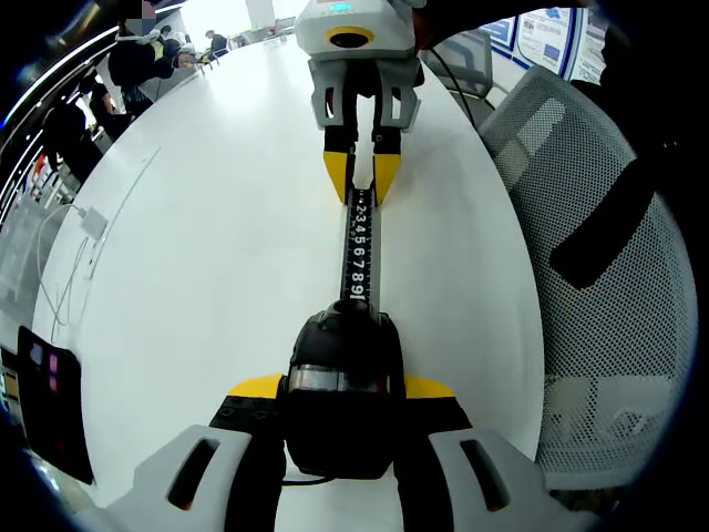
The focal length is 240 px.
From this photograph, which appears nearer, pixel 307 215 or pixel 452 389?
pixel 452 389

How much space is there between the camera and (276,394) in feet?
0.288

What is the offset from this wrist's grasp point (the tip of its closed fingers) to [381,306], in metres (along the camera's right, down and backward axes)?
(0.021, -0.031, -0.062)

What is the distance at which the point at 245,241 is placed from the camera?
205 mm

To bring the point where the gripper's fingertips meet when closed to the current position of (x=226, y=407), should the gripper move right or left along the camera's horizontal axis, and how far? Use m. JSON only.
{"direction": "left", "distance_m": 0.053}

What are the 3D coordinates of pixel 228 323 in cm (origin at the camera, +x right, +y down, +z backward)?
(-10.0, 4.3, -17.1)

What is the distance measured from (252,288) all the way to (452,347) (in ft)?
0.556

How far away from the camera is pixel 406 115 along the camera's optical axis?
0.150m

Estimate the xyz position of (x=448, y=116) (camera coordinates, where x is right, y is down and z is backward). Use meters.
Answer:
(0.155, -0.241, -0.287)

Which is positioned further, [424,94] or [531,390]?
[424,94]

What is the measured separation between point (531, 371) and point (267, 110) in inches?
19.71

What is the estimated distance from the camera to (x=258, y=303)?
182 millimetres

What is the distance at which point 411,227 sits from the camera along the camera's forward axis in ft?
0.670

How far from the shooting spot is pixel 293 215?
215mm

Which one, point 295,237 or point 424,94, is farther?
point 424,94

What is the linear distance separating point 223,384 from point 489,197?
31.1 centimetres

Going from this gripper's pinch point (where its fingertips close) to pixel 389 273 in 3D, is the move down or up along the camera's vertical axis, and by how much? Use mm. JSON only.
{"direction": "up", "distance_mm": 56}

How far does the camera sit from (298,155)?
249mm

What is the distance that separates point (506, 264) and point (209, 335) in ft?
0.893

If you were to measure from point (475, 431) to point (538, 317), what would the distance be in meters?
0.172

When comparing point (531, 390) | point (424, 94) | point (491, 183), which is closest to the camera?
point (531, 390)

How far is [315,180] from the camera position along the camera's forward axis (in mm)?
231

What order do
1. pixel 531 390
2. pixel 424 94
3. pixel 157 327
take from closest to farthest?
pixel 531 390 → pixel 157 327 → pixel 424 94

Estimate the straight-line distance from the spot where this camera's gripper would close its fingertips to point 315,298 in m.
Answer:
0.082

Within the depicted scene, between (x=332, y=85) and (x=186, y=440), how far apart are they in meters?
0.232

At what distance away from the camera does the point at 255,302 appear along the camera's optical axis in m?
0.182

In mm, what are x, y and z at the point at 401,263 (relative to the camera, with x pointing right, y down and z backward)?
(43, -6, -191)
